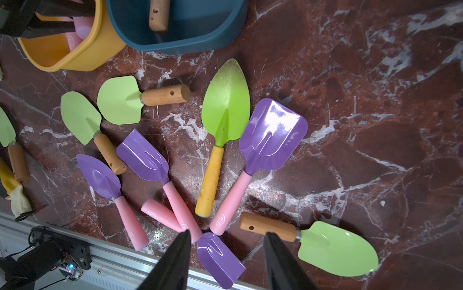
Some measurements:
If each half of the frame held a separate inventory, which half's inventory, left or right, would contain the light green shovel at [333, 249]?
right
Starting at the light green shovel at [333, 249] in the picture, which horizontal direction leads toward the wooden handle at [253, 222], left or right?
left
